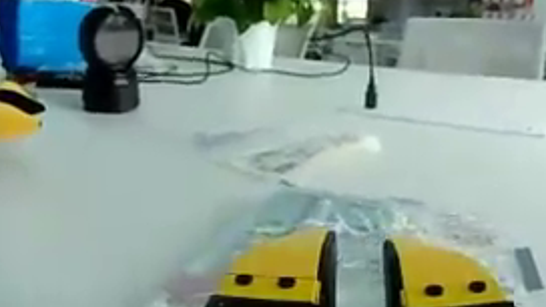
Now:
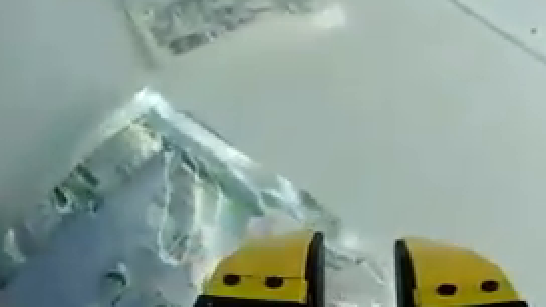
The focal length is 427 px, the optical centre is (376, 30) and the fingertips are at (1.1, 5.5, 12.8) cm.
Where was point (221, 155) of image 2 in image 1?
[369, 212]
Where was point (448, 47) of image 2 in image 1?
[457, 148]
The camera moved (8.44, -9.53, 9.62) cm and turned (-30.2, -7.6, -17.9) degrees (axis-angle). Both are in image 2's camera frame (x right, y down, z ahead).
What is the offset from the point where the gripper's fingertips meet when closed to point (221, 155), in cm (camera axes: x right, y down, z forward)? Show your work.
In image 1: (369, 212)
Lens distortion: significant, but it mostly cancels in the depth
With the camera's turn undone = (369, 212) rotated by (30.2, 7.6, 17.9) degrees = (407, -21)
Parallax in x = 407 − 221 = 186 px
Pixels from centre = 407 − 376 = 31 px
Depth = (focal length × move right − pixels from centre × move ahead) ÷ parallax = (427 × 8.44 − 31 × 9.62) ÷ 186 = (3603.88 − 298.22) ÷ 186 = 3305.66 ÷ 186 = 17.8 cm
Right of the camera ≈ -7.0 cm
Down from the camera ≈ 5.6 cm
Offset = (right, down, depth) − fingertips = (-7.0, 5.6, 17.8) − (1.1, 5.5, 12.8) = (-8.1, 0.1, 5.0) cm
Between the fingers? no
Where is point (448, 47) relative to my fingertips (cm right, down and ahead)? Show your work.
In image 1: (457, 148)
Lens distortion: small
With the camera's turn undone = (457, 148) rotated by (30.2, 7.6, 17.9) degrees = (510, -50)
Parallax in y = -50 − 47 = -97 px
Pixels from centre = -50 − 30 = -80 px
Depth = (focal length × move down − pixels from centre × move ahead) ÷ parallax = (427 × (-9.53) − (-80) × 9.62) ÷ (-97) = (-4069.31 − (-769.6)) ÷ (-97) = -3299.71 ÷ (-97) = 34.0 cm
Right of the camera = (x − centre x) × depth ÷ focal length = (448 − 376) × 34.0 ÷ 427 = 5.7 cm
Down from the camera = (y − centre y) × depth ÷ focal length = (47 − 30) × 34.0 ÷ 427 = 1.4 cm
Offset = (right, down, depth) − fingertips = (5.7, 1.4, 34.0) − (1.1, 5.5, 12.8) = (4.6, -4.1, 21.2) cm
Between the fingers? no
